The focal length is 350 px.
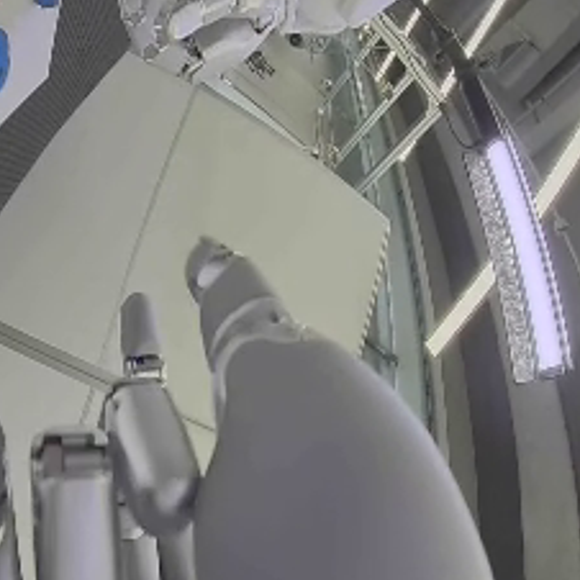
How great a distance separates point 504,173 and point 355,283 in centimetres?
85.5

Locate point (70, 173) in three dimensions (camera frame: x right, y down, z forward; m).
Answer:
(-0.815, -0.407, 1.156)

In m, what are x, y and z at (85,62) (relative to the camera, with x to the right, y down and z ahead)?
(-0.318, -0.330, 0.489)

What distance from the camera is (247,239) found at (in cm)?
130.7

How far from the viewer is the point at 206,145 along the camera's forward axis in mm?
1300

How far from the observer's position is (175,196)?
1.263 meters

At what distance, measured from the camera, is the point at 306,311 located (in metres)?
1.353

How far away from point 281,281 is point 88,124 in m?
0.913

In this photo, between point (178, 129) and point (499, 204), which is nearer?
point (499, 204)

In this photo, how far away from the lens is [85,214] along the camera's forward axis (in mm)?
1174

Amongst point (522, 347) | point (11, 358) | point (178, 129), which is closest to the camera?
point (522, 347)

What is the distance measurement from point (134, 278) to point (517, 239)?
114.9 centimetres

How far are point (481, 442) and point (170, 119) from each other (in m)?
2.382

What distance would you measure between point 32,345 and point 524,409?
2.695 m

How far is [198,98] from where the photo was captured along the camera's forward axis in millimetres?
1292

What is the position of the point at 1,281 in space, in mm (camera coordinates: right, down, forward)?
(-1079, -89, 1025)

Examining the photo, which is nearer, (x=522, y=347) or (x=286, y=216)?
(x=522, y=347)

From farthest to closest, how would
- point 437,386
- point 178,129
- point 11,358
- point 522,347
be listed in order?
1. point 437,386
2. point 178,129
3. point 11,358
4. point 522,347

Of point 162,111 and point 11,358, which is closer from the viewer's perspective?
point 11,358

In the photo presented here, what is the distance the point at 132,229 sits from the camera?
1.239m

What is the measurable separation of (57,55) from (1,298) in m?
1.057

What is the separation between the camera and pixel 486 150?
2.094ft

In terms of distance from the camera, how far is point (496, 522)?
6.117 ft
